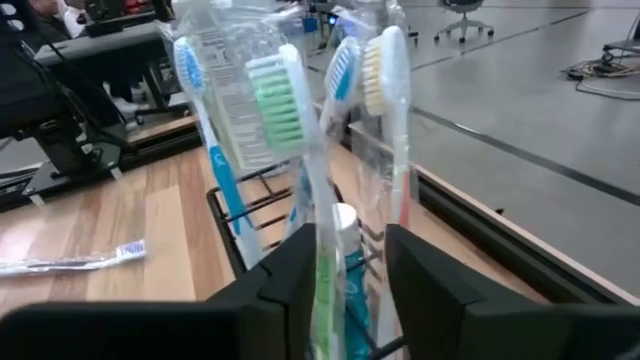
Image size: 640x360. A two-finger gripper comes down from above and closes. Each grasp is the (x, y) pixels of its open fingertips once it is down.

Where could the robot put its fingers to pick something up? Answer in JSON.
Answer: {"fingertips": [[128, 270], [146, 241]]}

